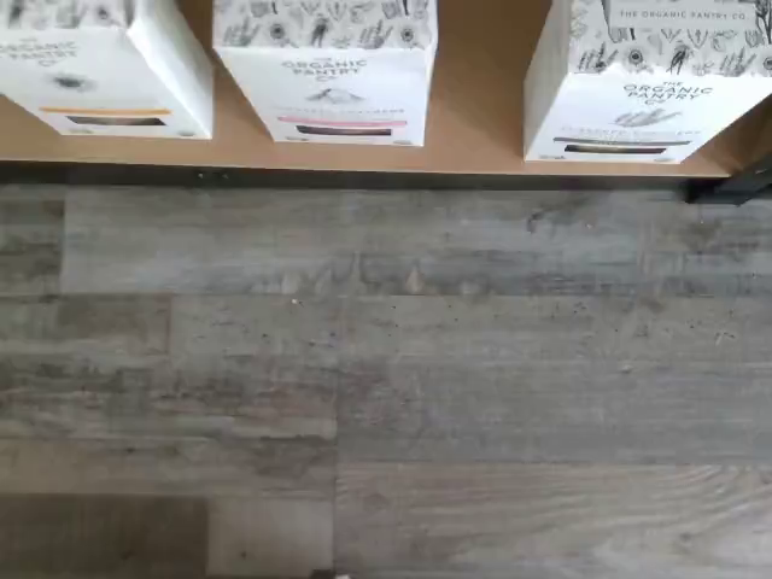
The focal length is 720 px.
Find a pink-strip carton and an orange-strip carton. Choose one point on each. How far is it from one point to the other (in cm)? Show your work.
Pink-strip carton: pixel (327, 66), depth ~ 42.3 cm
Orange-strip carton: pixel (92, 59), depth ~ 44.1 cm
Gap across the image ~ 14.3 cm
Depth gap = 44.1 - 42.3 = 1.8 cm
Total distance = sqrt(gap across the image**2 + depth gap**2) = sqrt(14.3**2 + 1.8**2) = 14.4 cm
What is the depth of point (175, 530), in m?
0.62
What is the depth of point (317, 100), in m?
0.48
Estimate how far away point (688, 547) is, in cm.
61.7
